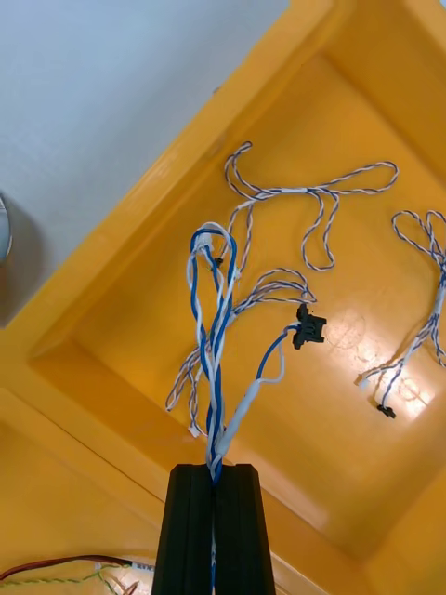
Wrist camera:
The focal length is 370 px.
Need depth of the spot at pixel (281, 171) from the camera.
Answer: 25.7 cm
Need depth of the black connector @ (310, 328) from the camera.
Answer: 27.0 cm
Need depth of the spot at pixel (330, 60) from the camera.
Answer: 25.3 cm
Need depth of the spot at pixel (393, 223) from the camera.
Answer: 27.0 cm
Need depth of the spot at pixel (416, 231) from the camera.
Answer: 27.4 cm
